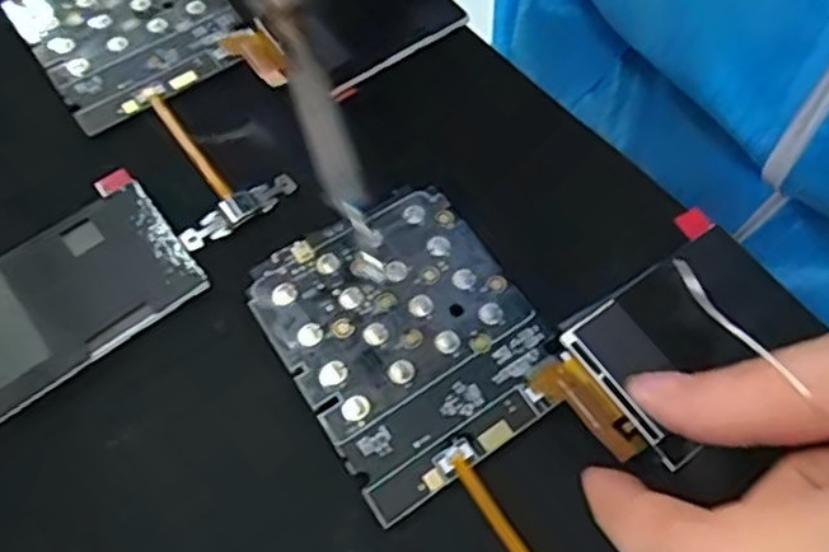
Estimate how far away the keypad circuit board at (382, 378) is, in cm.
20.9
